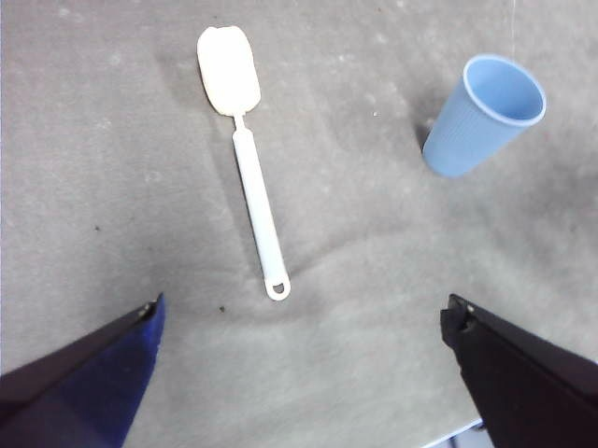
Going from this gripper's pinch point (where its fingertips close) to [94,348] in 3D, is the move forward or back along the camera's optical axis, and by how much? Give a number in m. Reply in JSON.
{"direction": "back", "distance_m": 0.036}

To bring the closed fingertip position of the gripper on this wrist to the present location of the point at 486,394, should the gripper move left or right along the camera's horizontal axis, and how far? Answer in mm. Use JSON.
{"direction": "right", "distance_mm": 47}

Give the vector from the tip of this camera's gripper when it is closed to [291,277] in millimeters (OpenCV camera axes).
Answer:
(-12, 20, 240)

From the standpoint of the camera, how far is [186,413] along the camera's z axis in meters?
0.31

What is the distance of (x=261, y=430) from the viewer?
0.31 m

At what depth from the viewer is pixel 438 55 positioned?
565 millimetres

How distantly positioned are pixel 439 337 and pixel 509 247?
13.6 centimetres

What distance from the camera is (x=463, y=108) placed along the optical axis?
377 millimetres

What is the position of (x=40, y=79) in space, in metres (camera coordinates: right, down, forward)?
(-0.255, -0.140, 0.409)

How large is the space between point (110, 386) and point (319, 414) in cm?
25.6

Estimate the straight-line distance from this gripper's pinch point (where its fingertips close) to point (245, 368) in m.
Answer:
0.22

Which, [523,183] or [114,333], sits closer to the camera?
[114,333]

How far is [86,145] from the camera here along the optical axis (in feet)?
1.27

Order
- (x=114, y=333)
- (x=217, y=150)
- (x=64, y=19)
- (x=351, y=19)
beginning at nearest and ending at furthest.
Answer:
1. (x=114, y=333)
2. (x=217, y=150)
3. (x=64, y=19)
4. (x=351, y=19)

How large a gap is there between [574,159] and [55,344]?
58.5 cm

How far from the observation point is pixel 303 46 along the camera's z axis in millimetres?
514

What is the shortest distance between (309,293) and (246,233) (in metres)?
0.08

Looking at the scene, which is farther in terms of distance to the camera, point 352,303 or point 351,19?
point 351,19

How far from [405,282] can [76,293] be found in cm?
27.8

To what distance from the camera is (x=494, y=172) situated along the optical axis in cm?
48.9

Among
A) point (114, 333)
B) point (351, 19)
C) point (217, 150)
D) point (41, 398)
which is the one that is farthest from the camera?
point (351, 19)

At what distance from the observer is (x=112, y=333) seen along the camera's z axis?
105 millimetres

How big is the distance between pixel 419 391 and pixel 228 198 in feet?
0.78

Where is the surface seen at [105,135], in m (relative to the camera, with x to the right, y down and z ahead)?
(-0.187, -0.083, 0.397)

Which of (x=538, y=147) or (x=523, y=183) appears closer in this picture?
(x=523, y=183)

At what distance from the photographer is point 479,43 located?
23.52 inches

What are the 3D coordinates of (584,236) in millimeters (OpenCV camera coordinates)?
(309, 13, 474)
